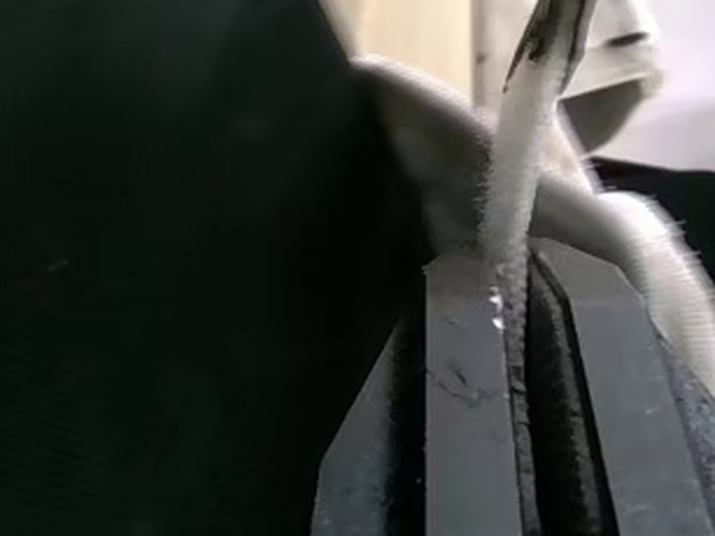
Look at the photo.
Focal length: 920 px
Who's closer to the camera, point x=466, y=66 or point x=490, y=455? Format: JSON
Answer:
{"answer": "point x=490, y=455"}
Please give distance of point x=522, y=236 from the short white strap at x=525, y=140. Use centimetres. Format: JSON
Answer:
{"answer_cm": 0.9}
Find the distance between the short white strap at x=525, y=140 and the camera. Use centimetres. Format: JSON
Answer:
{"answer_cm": 8.8}
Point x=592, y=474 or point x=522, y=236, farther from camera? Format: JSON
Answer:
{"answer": "point x=522, y=236"}
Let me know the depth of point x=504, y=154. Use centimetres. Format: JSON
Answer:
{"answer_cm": 8.9}
